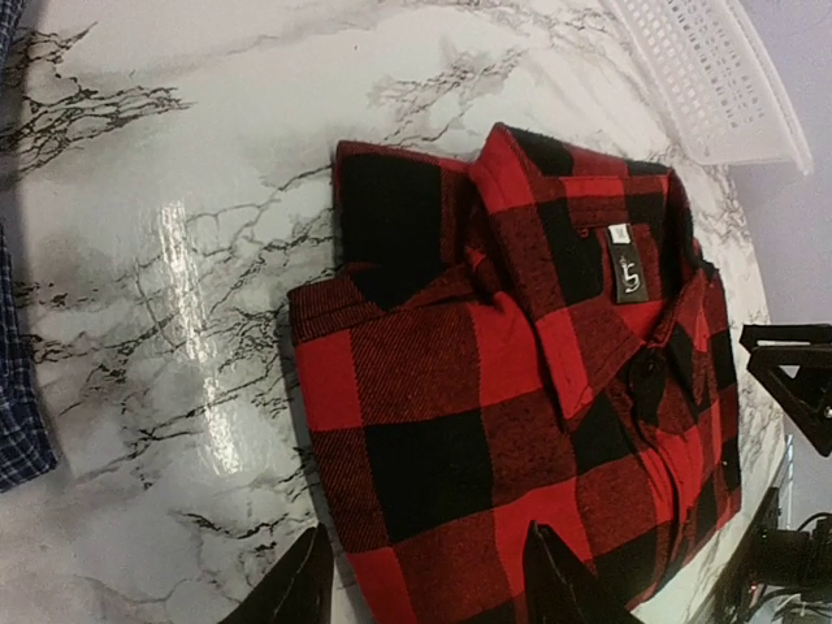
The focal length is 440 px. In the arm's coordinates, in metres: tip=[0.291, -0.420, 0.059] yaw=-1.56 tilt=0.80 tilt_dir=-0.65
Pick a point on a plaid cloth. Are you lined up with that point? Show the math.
Plaid cloth: at (486, 399)
Going straight down, the gripper lands at: (375, 520)
Offset right in the picture ≈ 0.036 m
Offset up in the picture ≈ 0.035 m
Picture right, in the arm's axes = (cos(yaw), sin(yaw)) = (cos(-1.56), sin(-1.56)) = (0.011, -1.000)
Picture up, in the arm's axes = (-sin(yaw), cos(yaw)) = (1.000, 0.011)
Move = offset right × picture right + offset up × picture up = 0.036 × (0.011, -1.000) + 0.035 × (1.000, 0.011) = (0.035, -0.036) m
New position = tip + move = (0.291, -0.420) + (0.035, -0.036) = (0.326, -0.456) m
Distance to move = √(0.035² + (-0.036)²) = 0.050 m
Lined up (within 0.02 m)? 0.050 ≥ 0.02, so no
